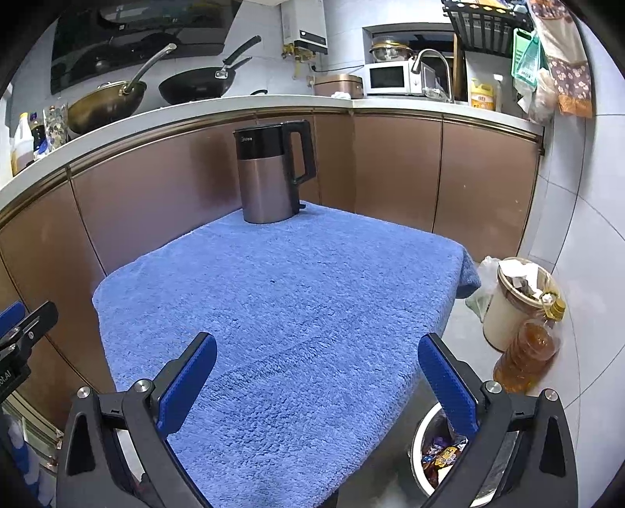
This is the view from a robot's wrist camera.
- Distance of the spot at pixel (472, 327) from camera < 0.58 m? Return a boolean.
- False
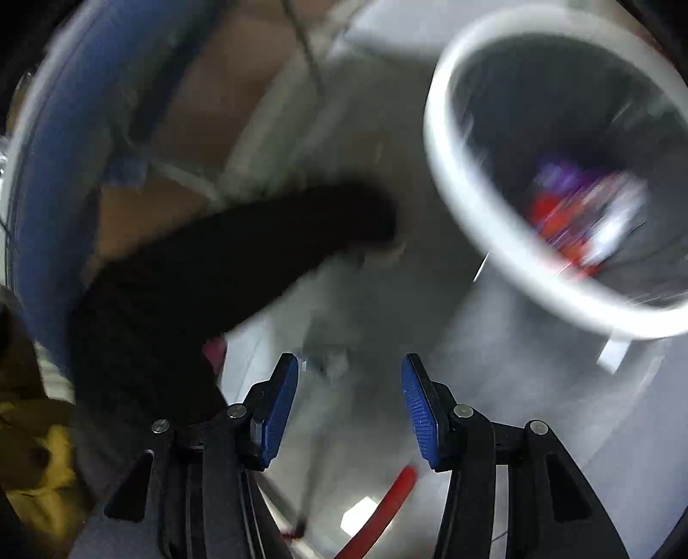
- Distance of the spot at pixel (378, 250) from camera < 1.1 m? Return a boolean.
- True
